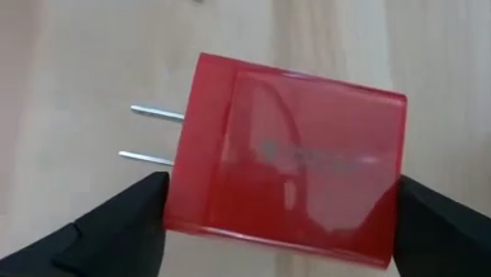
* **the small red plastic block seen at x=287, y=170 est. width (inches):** 2.1
